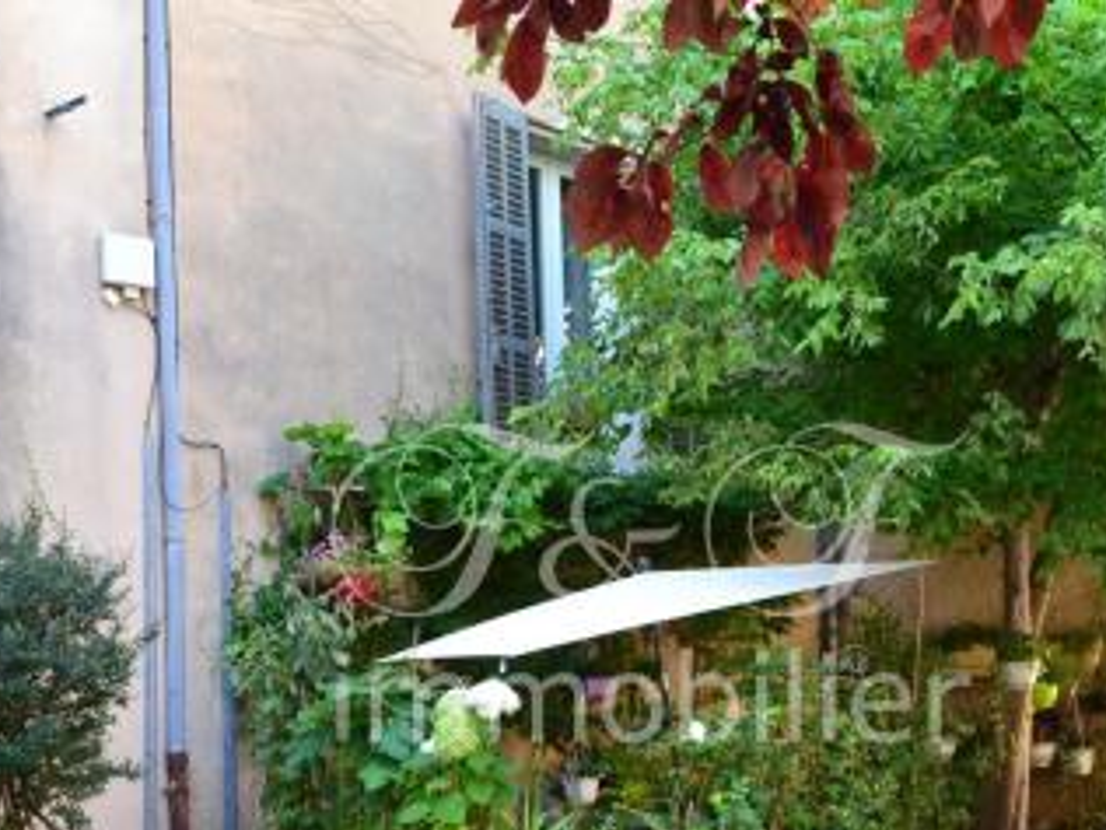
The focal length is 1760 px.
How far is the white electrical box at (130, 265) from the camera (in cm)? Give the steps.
Edges: (126, 233), (126, 289)
Physical size ≈ 28.3 cm
Apparent size = 289 - 233 = 56 px
Depth = focal length × physical size / apparent size = 1760 × 28.3 / 56 = 889.4 cm
